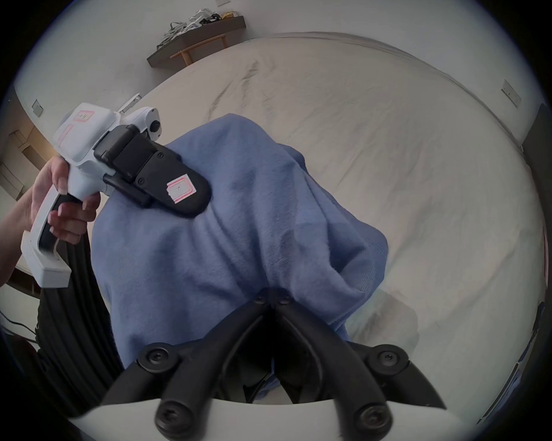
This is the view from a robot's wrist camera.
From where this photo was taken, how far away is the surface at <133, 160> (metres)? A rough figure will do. 0.10 m
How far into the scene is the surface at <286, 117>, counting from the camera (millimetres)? 193 mm
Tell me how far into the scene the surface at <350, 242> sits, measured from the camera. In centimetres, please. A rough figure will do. 10 cm
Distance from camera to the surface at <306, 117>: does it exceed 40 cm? no
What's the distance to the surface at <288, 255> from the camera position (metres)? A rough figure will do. 0.10 m
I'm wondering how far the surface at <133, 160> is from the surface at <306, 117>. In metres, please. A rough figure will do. 0.20 m
